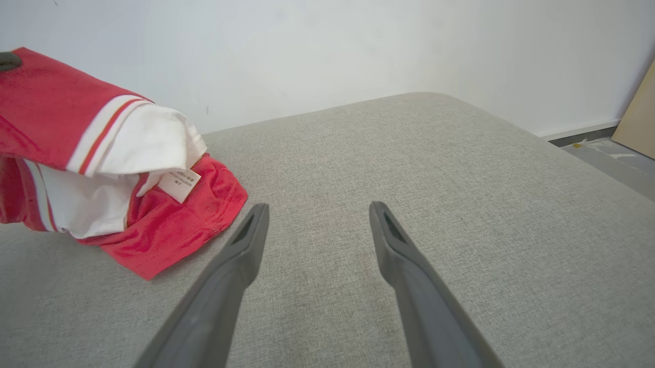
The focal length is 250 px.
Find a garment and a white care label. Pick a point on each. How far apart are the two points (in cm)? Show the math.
Garment: pixel (103, 193), depth ≈ 19.3 cm
White care label: pixel (178, 182), depth ≈ 20.8 cm
Difference in the image plane ≈ 5.3 cm
Depth difference = 20.8 - 19.3 = 1.5 cm
Straight-line distance = sqrt(difference in the image plane^2 + depth difference^2) = sqrt(5.3^2 + 1.5^2) = 5.5 cm
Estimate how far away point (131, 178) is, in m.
0.198
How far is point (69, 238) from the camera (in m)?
0.229
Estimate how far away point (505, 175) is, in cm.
23.8
